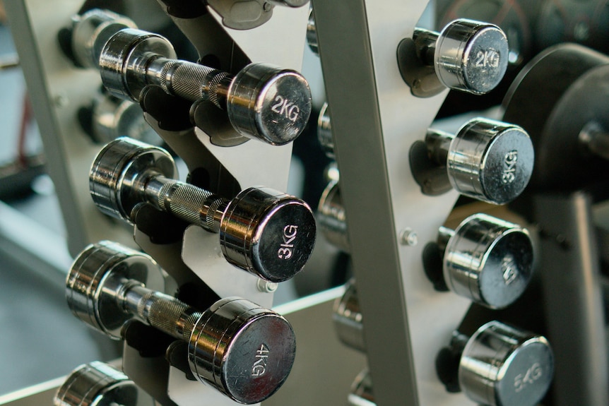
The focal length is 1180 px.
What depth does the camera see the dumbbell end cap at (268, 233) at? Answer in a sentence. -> The estimated depth of the dumbbell end cap at (268, 233) from the camera is 1002 mm.
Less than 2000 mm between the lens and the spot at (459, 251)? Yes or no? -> Yes.
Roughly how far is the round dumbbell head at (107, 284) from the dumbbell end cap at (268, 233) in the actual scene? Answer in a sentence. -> The straight-line distance between the round dumbbell head at (107, 284) and the dumbbell end cap at (268, 233) is 225 mm.
